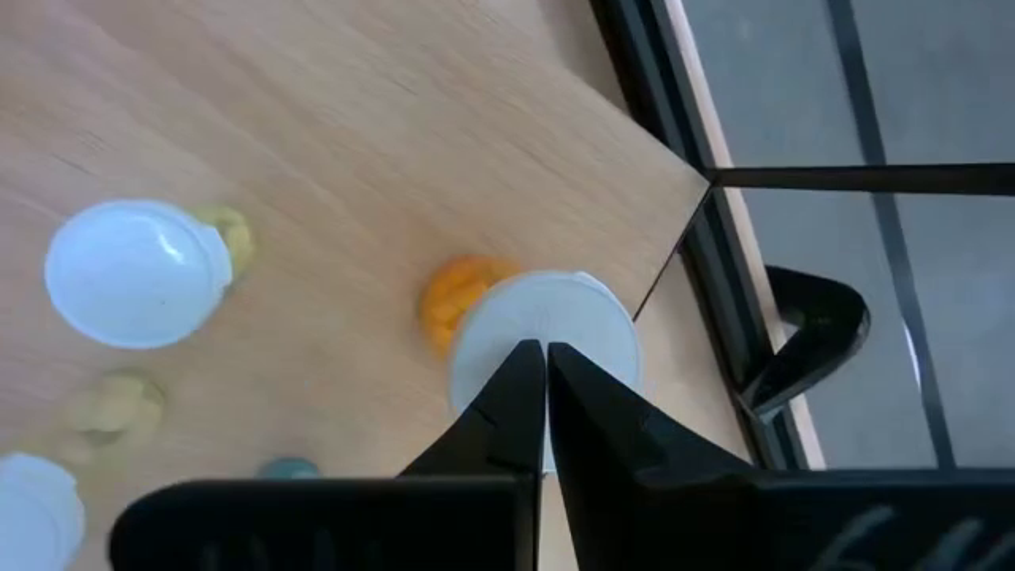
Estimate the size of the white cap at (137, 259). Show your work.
True size ~ 2.6 cm
Endpoints: (137, 200), (137, 348)
Apparent size = 348 - 200 = 148 px
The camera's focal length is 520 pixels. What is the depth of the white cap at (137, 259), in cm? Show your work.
Distance = focal length * true size / apparent size = 520 * 2.6 / 148 = 9.1 cm
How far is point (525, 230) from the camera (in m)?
0.17
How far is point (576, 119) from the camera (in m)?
0.17
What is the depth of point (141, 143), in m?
0.14
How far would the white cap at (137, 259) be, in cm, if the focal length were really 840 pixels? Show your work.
Distance = focal length * true size / apparent size = 840 * 2.6 / 148 = 14.8 cm
